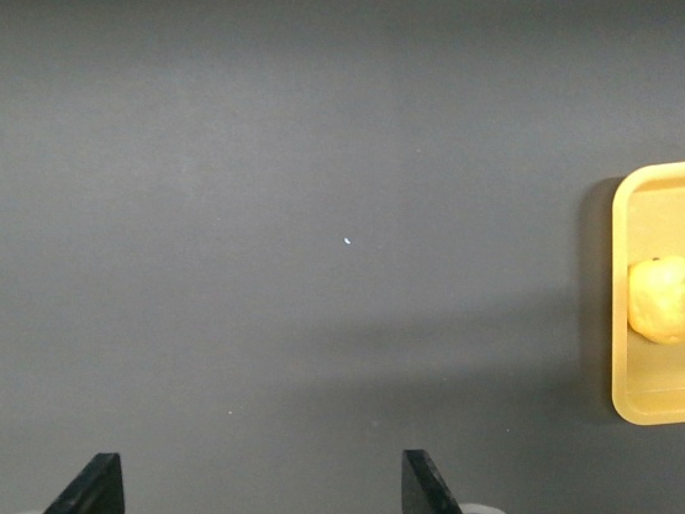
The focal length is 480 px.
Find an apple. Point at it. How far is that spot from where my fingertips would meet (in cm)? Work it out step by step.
Where the fingertips would meet: pixel (263, 482), depth ≈ 16.4 cm
Apple: pixel (655, 281), depth ≈ 45.5 cm
Forward = object depth - fingertip depth = 45.5 - 16.4 = 29.1 cm
Right of the fingertips ≈ 35.8 cm
Down from the fingertips ≈ -8.2 cm
Straight-line distance = √(forward² + right² + down²) = √(29.1² + 35.8² + (-8.2)²) = 46.9 cm
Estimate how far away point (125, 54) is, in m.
0.471
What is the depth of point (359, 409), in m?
0.527
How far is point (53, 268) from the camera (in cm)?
50.6
